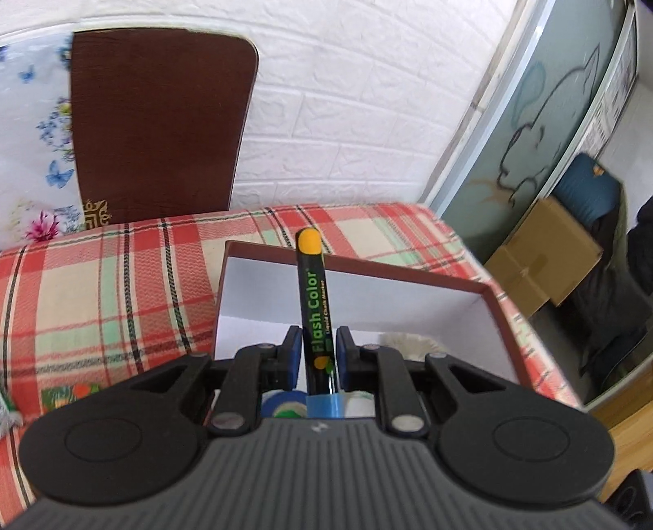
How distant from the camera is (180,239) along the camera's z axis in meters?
0.330

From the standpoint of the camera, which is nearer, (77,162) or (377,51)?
(77,162)

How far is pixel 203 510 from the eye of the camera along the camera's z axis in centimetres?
3.5

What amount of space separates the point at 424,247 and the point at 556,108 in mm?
824

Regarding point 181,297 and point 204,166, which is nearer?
point 181,297

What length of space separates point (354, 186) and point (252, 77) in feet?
1.008

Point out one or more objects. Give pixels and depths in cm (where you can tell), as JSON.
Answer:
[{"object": "red plaid cloth", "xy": [102, 294], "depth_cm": 25.1}, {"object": "brown box", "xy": [408, 275], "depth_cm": 27.2}, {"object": "small green box", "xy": [69, 393]}, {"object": "flowered plastic sheet", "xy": [32, 142]}, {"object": "black Flash Color marker", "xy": [314, 301], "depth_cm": 14.2}, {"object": "cardboard box", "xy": [543, 253], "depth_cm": 98.7}]

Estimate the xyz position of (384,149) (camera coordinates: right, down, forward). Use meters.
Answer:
(0.121, -0.206, 0.518)

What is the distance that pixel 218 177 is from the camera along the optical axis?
0.365 meters

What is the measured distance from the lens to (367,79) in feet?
1.270

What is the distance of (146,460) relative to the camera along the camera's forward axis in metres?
0.044

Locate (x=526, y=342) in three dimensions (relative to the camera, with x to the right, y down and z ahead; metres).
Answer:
(0.343, 0.131, 0.403)

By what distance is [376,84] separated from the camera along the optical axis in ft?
1.312

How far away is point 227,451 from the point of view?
5.0cm

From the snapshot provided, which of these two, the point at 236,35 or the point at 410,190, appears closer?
the point at 236,35

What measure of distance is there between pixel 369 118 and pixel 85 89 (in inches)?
16.00

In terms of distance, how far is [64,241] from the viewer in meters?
0.270

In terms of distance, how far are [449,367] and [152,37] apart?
1.125ft
